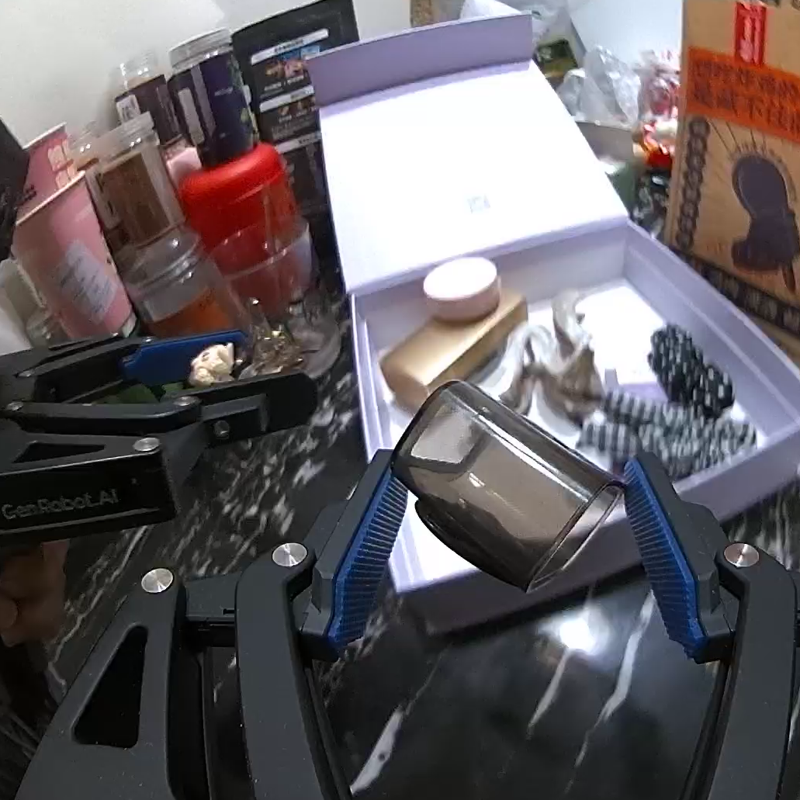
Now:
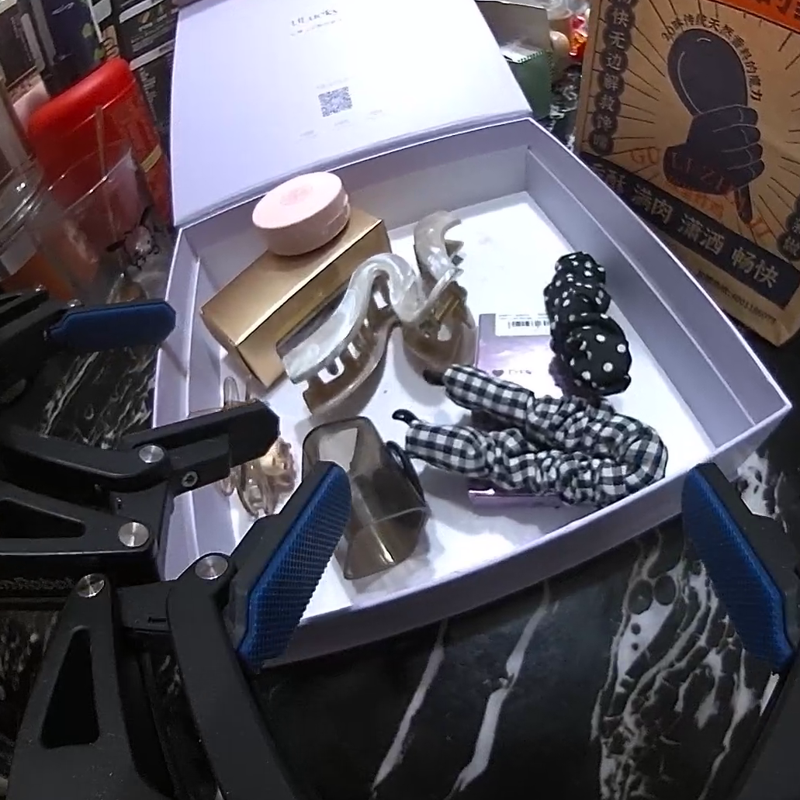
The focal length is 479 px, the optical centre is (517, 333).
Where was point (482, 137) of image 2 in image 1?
[594, 237]
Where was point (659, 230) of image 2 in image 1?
[731, 302]
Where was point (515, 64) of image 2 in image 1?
[612, 177]
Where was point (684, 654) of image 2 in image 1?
hidden
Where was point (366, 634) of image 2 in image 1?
[537, 588]
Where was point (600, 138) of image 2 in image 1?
[684, 236]
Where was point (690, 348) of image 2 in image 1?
[758, 382]
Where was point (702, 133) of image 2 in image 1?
[757, 229]
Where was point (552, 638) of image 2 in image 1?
hidden
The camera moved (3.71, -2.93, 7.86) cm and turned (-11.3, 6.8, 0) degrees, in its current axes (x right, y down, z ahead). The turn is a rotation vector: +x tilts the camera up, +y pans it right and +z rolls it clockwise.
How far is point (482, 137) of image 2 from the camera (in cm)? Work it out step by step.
Same point in image 1: (594, 237)
Lens distortion: too large to triangulate
Depth by eye ≈ 26.5 cm
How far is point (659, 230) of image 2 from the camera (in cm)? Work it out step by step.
Same point in image 1: (731, 302)
Lens distortion: too large to triangulate
Depth by eye ≈ 24.4 cm
